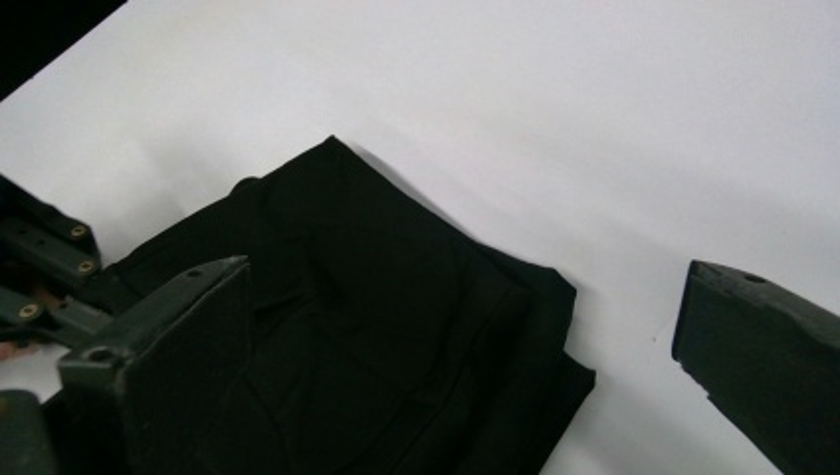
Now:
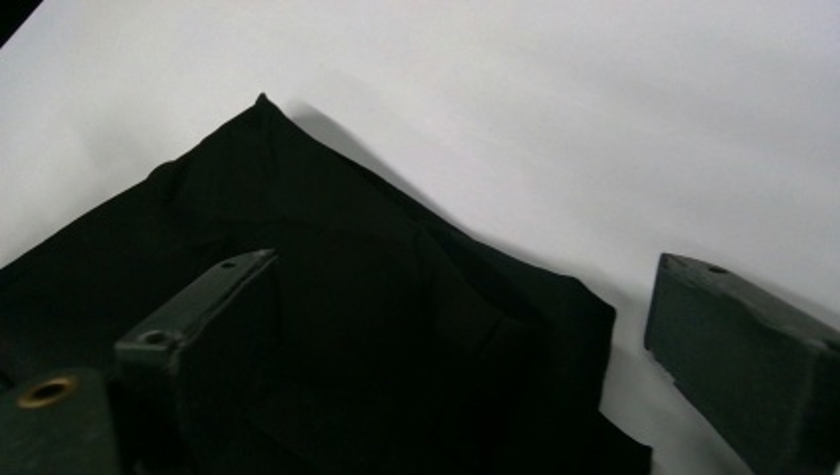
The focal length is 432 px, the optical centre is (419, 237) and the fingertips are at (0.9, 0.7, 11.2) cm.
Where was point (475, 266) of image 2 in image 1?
[491, 259]
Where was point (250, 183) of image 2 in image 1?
[324, 197]
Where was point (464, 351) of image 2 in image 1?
[482, 314]
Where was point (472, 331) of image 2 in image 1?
[488, 302]
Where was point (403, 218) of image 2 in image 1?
[439, 231]
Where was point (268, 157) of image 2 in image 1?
[339, 181]
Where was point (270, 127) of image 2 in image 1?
[341, 160]
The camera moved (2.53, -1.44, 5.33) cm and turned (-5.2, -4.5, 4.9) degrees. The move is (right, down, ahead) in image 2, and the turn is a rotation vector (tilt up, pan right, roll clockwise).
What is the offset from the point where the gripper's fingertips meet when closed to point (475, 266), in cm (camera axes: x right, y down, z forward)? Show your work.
Same point in image 1: (491, 259)
Lens distortion: small
Corrected for the turn = (491, 259) rotated by (5.2, 4.5, -4.9) degrees = (526, 212)
Shift in y = 212 - 266 = -54 px
Pixels from centre = 212 - 237 = -25 px
Depth = (focal length * move down - pixels from centre * move ahead) / shift = (432 * (-1.44) - (-25) * 5.33) / (-54) = (-622.08 - (-133.25)) / (-54) = -488.83 / (-54) = 9.1 cm
Right of the camera = (x - centre x) * depth / focal length = (475 - 419) * 9.1 / 432 = 1.2 cm
Down from the camera = (y - centre y) * depth / focal length = (266 - 237) * 9.1 / 432 = 0.6 cm
From the fingertips = (right, down, depth) - fingertips = (1.2, 0.6, 9.1) - (0.9, 0.7, 11.2) = (0.3, -0.1, -2.1) cm
Between the fingers? yes
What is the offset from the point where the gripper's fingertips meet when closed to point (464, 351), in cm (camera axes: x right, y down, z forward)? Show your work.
Same point in image 1: (482, 314)
Lens distortion: small
Corrected for the turn = (482, 314) rotated by (5.2, 4.5, -4.9) degrees = (521, 268)
Shift in y = 268 - 351 = -83 px
Pixels from centre = 268 - 237 = 31 px
Depth = (focal length * move down - pixels from centre * move ahead) / shift = (432 * (-1.44) - 31 * 5.33) / (-83) = (-622.08 - 165.23) / (-83) = -787.31 / (-83) = 9.5 cm
Right of the camera = (x - centre x) * depth / focal length = (464 - 419) * 9.5 / 432 = 1.0 cm
Down from the camera = (y - centre y) * depth / focal length = (351 - 237) * 9.5 / 432 = 2.5 cm
From the fingertips = (right, down, depth) - fingertips = (1.0, 2.5, 9.5) - (0.9, 0.7, 11.2) = (0.1, 1.8, -1.7) cm
Between the fingers? maybe
